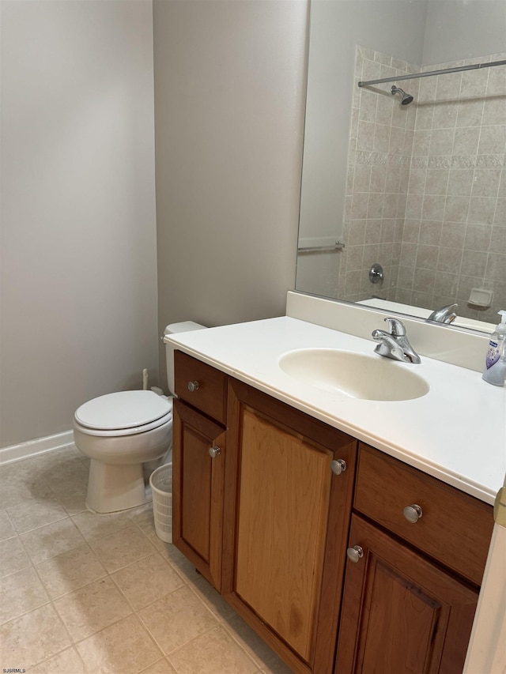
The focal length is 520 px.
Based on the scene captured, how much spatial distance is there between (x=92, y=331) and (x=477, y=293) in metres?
1.83

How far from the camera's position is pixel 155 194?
2.65 metres

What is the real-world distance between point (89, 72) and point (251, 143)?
2.94 feet

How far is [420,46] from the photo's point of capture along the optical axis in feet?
5.12

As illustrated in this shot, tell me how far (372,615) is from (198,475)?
27.5 inches

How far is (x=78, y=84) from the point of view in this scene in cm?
230

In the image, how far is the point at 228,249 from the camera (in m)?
2.24

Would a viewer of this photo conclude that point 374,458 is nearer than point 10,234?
Yes

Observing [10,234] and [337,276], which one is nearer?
[337,276]

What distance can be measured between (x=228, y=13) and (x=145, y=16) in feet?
2.07

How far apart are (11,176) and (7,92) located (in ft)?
1.08

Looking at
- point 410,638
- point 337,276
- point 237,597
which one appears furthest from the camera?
point 337,276

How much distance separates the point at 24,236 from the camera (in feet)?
7.50

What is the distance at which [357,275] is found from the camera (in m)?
1.80

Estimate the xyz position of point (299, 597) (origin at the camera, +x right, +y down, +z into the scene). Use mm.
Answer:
(114, 646, 1286)

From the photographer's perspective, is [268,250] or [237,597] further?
[268,250]

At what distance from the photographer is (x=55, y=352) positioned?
2502 millimetres

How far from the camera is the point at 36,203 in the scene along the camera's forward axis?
2.29 m

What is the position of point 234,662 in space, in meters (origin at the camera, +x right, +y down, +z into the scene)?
(-0.05, 0.94, 1.49)

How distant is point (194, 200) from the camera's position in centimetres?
238

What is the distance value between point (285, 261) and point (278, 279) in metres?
0.08

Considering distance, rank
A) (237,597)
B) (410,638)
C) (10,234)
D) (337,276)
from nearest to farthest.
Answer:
(410,638) → (237,597) → (337,276) → (10,234)

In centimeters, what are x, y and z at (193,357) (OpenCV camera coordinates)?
(-18, 6, 156)
